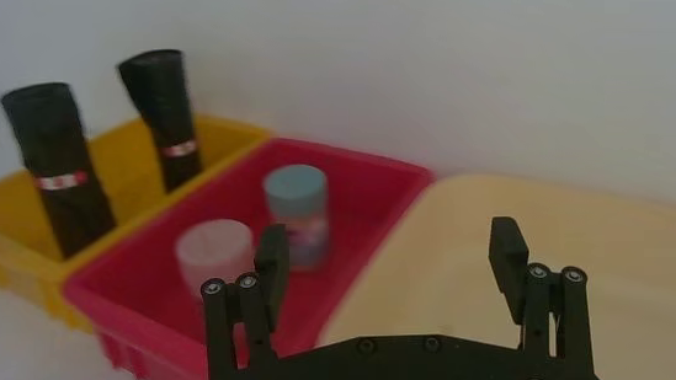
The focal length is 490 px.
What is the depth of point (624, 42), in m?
0.327
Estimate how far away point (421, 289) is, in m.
0.373
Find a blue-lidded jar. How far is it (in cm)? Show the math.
Position in the image: (296, 188)
Edges: (294, 165), (297, 268)
Size in the image = √((297 - 294)² + (268 - 165)²) = 103 px
True size ≈ 8.6 cm
Depth = focal length × true size / size in the image = 490 × 8.6 / 103 = 40.9 cm
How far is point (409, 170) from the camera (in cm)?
42.9
